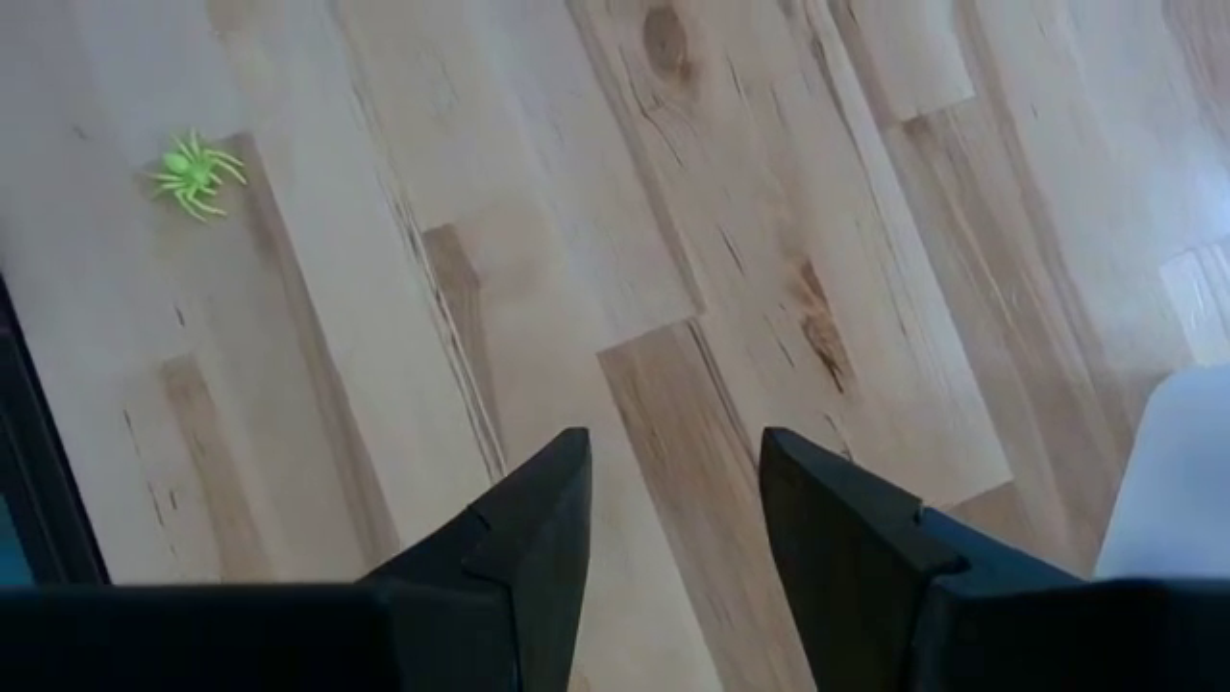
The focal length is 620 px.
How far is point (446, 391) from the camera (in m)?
0.22
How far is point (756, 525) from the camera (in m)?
0.23
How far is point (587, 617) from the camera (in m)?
0.22
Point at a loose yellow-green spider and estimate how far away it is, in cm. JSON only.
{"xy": [195, 175], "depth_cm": 22.0}
